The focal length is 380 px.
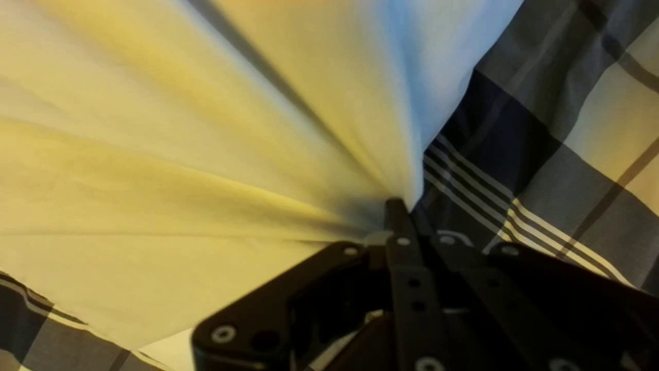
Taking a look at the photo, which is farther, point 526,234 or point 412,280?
point 526,234

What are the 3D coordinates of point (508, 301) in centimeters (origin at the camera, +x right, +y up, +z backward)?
(4.2, -2.7, -9.0)

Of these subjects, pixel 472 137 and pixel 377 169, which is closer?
pixel 377 169

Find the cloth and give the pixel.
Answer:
[205, 154]

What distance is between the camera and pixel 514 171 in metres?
0.325

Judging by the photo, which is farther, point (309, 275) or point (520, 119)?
point (520, 119)

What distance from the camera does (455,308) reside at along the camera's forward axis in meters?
0.100

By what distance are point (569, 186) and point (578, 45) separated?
11.7 centimetres

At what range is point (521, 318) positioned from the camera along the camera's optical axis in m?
0.084

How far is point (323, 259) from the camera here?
115 mm

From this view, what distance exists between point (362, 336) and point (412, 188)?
9.0cm

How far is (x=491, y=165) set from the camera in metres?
0.323

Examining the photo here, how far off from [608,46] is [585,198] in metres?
0.126

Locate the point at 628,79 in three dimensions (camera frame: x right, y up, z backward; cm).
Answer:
(23.6, 8.6, -30.2)

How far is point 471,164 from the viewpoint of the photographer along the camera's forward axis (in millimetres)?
323

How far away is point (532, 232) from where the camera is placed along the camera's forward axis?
345 mm

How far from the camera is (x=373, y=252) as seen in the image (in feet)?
0.421

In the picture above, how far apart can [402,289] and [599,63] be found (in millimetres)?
303
